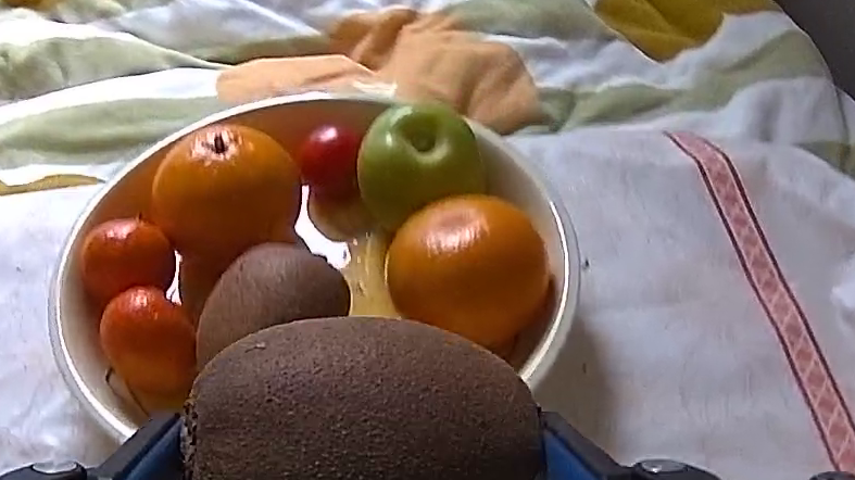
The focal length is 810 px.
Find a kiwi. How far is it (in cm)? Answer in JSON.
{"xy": [363, 443], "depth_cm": 11.7}
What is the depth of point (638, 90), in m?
0.69
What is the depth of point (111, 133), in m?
0.70
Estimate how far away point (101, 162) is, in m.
0.69
